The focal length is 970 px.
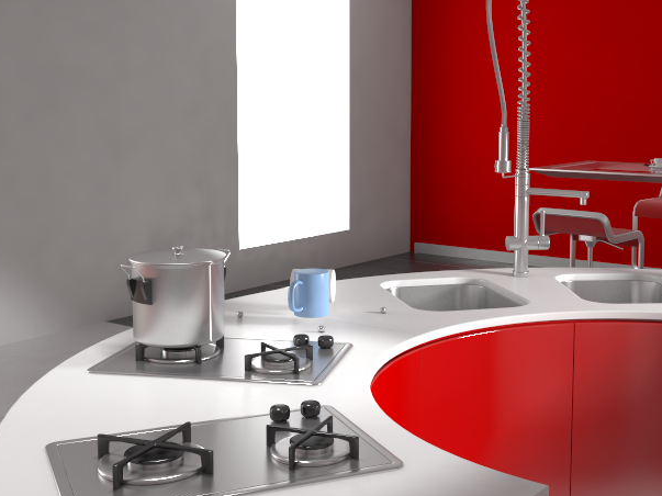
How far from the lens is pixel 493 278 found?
278 cm

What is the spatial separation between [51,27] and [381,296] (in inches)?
150

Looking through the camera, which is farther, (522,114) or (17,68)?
(17,68)

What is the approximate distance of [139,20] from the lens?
6.13 m

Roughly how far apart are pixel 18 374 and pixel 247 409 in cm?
369

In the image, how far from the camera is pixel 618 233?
4661 mm

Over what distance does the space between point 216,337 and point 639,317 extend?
1059mm

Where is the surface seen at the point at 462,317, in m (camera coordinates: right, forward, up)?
(0.31, 2.30, -0.16)

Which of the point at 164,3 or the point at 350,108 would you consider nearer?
the point at 164,3

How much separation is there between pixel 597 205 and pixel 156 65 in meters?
3.60

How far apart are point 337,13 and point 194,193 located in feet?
7.15

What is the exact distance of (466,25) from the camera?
8136 mm

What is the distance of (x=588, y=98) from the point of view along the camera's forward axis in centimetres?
754

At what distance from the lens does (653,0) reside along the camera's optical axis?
7.11 meters

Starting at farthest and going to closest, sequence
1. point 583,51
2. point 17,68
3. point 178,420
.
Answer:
1. point 583,51
2. point 17,68
3. point 178,420

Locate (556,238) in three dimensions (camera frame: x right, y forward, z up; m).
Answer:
(1.84, 7.87, 0.08)

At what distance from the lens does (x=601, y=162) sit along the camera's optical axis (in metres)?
5.81

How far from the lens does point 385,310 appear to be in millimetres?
2346

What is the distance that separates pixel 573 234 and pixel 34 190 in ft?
9.98

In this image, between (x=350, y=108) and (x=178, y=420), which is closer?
(x=178, y=420)

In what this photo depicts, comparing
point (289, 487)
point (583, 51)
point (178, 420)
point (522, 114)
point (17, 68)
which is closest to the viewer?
point (289, 487)

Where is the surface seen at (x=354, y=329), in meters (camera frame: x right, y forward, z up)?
(0.05, 2.19, -0.18)

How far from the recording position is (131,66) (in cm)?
611
